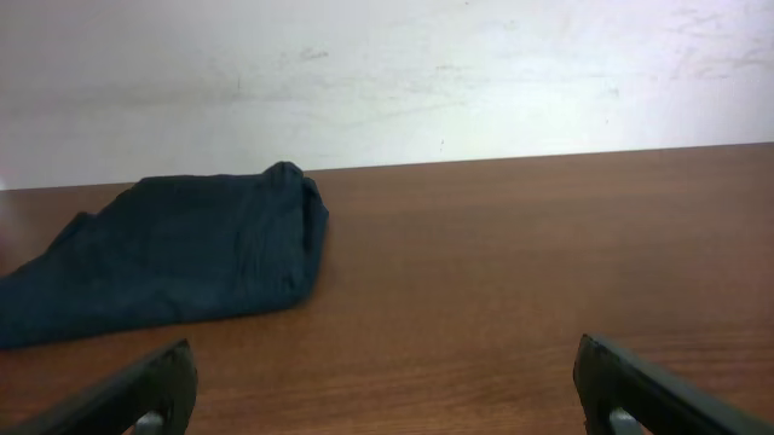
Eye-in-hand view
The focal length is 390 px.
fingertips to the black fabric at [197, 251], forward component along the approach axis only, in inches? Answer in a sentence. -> To be level with the black fabric at [197, 251], the gripper must still advance 9.7 inches.
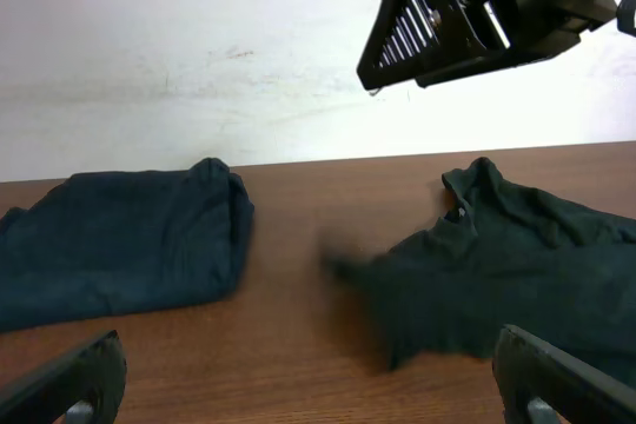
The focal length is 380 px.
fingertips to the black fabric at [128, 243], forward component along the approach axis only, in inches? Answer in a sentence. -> To be level with the black fabric at [128, 243], the gripper must still advance 9.9 inches.
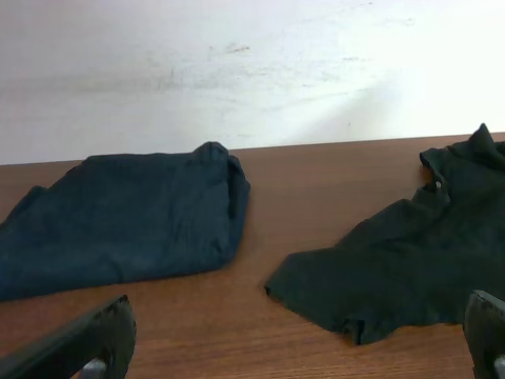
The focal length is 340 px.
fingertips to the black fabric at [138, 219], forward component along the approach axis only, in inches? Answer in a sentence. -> To be level with the black fabric at [138, 219], the gripper must still advance 9.7 inches.
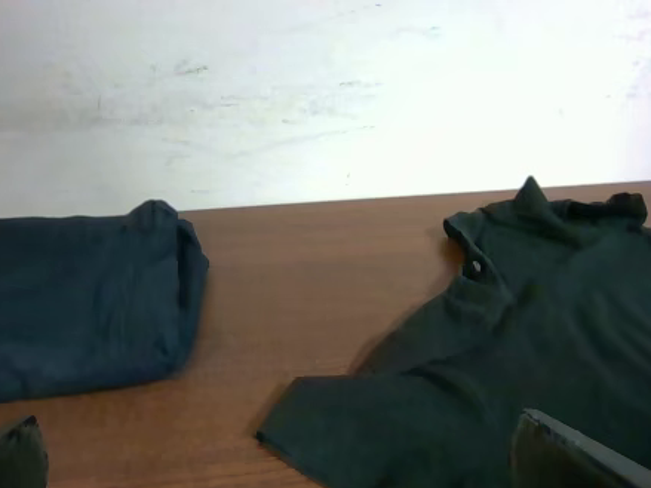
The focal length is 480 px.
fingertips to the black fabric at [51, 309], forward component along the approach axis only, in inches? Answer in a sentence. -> To be level with the black fabric at [51, 309], the gripper must still advance 9.8 inches.
